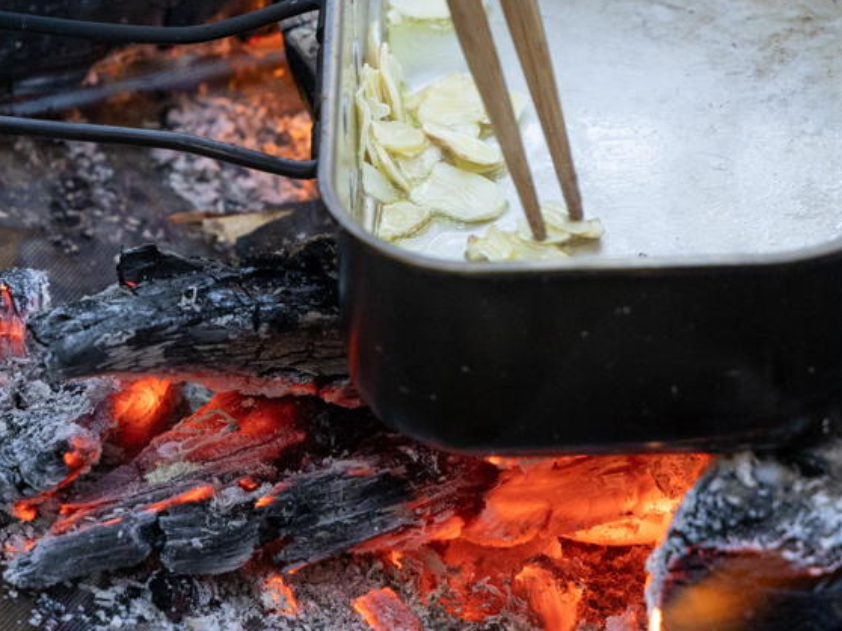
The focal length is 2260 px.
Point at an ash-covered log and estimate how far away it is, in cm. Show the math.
Location: (210, 323)
Endpoints: (29, 326), (340, 319)
Span in pixels = sqrt((340 - 29)^2 + (326 - 319)^2) = 311 px
Real span ≈ 9.1 cm
Depth = focal length * real span / span in pixels = 2260 * 9.1 / 311 = 66.1 cm
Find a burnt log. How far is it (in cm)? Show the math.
Location: (249, 495)
Endpoints: (6, 553), (485, 462)
Span in pixels = sqrt((485 - 6)^2 + (553 - 462)^2) = 488 px
Real span ≈ 14.1 cm
Depth = focal length * real span / span in pixels = 2260 * 14.1 / 488 = 65.3 cm
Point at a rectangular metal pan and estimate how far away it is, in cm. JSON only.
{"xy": [660, 100], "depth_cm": 73.8}
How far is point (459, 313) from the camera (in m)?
0.554
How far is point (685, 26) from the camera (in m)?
0.770
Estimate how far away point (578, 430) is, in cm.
57.3
